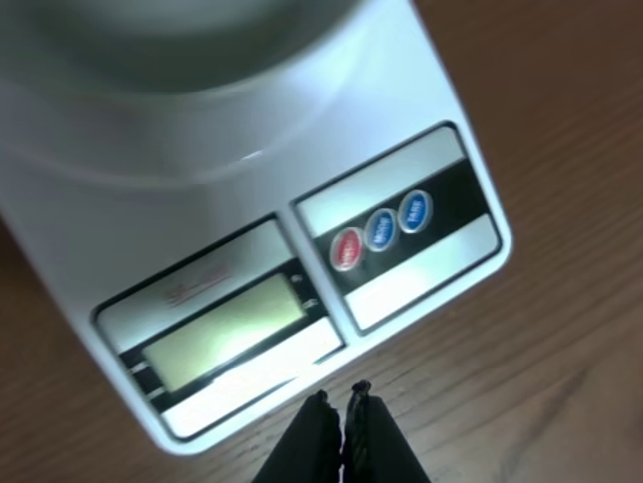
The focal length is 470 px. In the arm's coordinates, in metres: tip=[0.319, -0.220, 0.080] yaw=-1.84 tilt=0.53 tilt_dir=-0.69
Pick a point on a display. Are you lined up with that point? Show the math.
Display: pixel (261, 311)
Going straight down, the gripper lands at: (296, 357)
Error right in the picture ≈ -0.012 m
Error up in the picture ≈ 0.017 m
Picture right, in the arm's axes = (cos(yaw), sin(yaw)) = (cos(-1.84), sin(-1.84)) = (-0.266, -0.964)
Picture up, in the arm's axes = (-sin(yaw), cos(yaw)) = (0.964, -0.266)
Move = error right * picture right + error up * picture up = -0.012 * (-0.266, -0.964) + 0.017 * (0.964, -0.266) = (0.020, 0.007) m
Goal = tip + move = (0.319, -0.220) + (0.020, 0.007) = (0.339, -0.213) m
Distance to move = sqrt(0.020^2 + 0.007^2) = 0.021 m
Lined up (within 0.02 m)? 0.021 >= 0.02, so no
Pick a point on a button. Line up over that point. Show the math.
Button: pixel (382, 224)
Going straight down, the gripper lands at: (296, 357)
Error right in the picture ≈ 0.030 m
Error up in the picture ≈ 0.048 m
Picture right, in the arm's axes = (cos(yaw), sin(yaw)) = (cos(-1.84), sin(-1.84)) = (-0.266, -0.964)
Picture up, in the arm's axes = (-sin(yaw), cos(yaw)) = (0.964, -0.266)
Move = error right * picture right + error up * picture up = 0.030 * (-0.266, -0.964) + 0.048 * (0.964, -0.266) = (0.038, -0.042) m
Goal = tip + move = (0.319, -0.220) + (0.038, -0.042) = (0.357, -0.262) m
Distance to move = sqrt(0.038^2 + (-0.042)^2) = 0.057 m
Lined up before moving (within 0.02 m)? 0.057 >= 0.02, so no
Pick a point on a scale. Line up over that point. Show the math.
Scale: pixel (233, 279)
Going straight down, the gripper lands at: (296, 357)
Error right in the picture ≈ -0.022 m
Error up in the picture ≈ 0.028 m
Picture right, in the arm's axes = (cos(yaw), sin(yaw)) = (cos(-1.84), sin(-1.84)) = (-0.266, -0.964)
Picture up, in the arm's axes = (-sin(yaw), cos(yaw)) = (0.964, -0.266)
Move = error right * picture right + error up * picture up = -0.022 * (-0.266, -0.964) + 0.028 * (0.964, -0.266) = (0.033, 0.014) m
Goal = tip + move = (0.319, -0.220) + (0.033, 0.014) = (0.352, -0.206) m
Distance to move = sqrt(0.033^2 + 0.014^2) = 0.036 m
Lined up before moving (within 0.02 m)? 0.036 >= 0.02, so no
